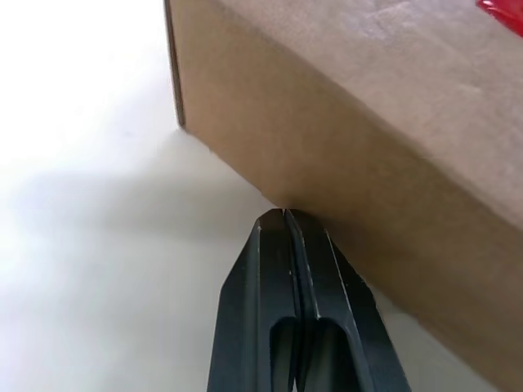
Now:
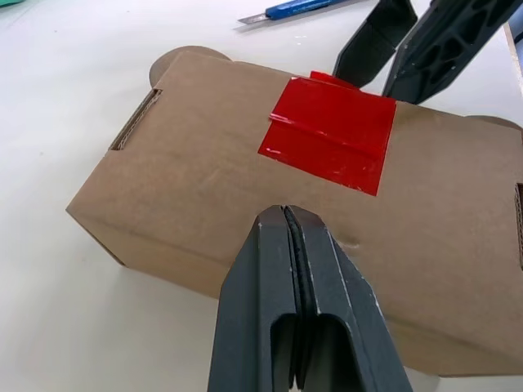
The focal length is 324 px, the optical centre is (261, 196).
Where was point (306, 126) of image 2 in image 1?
out of view
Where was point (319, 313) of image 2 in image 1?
on the gripper
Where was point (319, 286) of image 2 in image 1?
on the gripper
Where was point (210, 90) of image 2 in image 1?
out of view
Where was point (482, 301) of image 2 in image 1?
out of view
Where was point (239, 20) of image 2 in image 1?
out of view
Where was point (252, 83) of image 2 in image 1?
out of view
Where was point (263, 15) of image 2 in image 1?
out of view
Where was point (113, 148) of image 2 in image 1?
out of view
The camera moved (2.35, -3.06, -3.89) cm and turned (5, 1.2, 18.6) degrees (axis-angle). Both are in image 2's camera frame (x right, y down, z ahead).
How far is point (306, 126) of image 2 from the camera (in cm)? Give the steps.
Same point in image 1: out of view, so can't triangulate
Depth by eye ≈ 12.0 cm
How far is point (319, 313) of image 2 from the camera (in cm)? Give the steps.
Same point in image 1: it moves with the camera, so can't triangulate
Depth by eye ≈ 5.7 cm
